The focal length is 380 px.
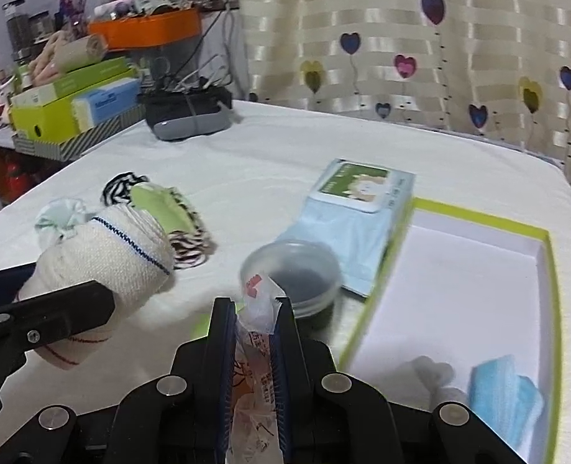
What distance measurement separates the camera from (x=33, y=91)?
1.925 ft

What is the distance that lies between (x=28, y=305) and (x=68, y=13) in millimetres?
1262

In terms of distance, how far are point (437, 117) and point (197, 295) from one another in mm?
683

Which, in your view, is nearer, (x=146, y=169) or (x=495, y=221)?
(x=495, y=221)

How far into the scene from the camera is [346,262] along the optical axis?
29.6 cm

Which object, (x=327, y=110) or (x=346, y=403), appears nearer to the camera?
(x=346, y=403)

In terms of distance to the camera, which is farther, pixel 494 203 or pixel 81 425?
pixel 494 203

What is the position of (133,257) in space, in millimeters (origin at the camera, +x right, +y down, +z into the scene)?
(-63, 11, 151)

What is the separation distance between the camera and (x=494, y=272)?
1.070 feet

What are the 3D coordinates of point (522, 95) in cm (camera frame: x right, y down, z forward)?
(50.5, -27.3, 65.2)

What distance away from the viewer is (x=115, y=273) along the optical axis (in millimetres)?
146

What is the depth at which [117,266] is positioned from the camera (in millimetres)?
147

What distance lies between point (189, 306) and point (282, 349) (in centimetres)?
24.0

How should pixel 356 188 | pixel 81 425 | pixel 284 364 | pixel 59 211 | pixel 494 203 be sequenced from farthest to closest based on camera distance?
1. pixel 494 203
2. pixel 59 211
3. pixel 356 188
4. pixel 284 364
5. pixel 81 425

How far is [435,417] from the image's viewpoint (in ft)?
0.23

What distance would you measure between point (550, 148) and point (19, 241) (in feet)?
3.15

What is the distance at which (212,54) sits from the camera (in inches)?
36.84

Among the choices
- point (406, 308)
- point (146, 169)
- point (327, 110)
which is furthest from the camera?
point (327, 110)

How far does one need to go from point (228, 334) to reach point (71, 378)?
228 millimetres

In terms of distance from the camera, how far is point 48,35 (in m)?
0.99

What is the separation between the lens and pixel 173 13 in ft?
2.61

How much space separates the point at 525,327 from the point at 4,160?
1371mm

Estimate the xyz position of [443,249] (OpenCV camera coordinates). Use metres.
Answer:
(0.157, 0.019, 0.357)
